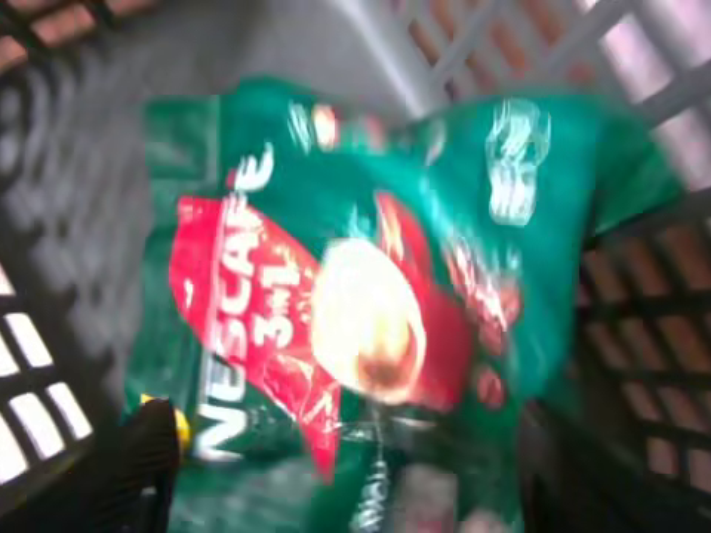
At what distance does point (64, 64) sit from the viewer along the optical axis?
0.229 metres

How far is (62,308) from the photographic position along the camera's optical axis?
219mm

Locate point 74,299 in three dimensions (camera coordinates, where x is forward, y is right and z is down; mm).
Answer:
(221, -130, 15)

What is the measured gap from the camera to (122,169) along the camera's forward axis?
0.760 ft

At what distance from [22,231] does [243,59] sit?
0.134 metres

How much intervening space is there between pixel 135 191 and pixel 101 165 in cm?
2.1

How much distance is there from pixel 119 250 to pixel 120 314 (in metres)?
0.030

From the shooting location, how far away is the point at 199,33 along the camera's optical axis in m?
0.242

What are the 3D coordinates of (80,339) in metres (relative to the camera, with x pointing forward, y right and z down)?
(0.219, -0.126, 0.034)

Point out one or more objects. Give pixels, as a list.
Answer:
- coffee bag (374, 296)

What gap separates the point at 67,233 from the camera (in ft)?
0.737

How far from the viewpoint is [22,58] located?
0.219m

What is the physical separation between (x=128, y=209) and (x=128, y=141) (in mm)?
34

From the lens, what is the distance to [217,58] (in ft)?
0.793

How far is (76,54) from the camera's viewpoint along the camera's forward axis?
0.230 meters
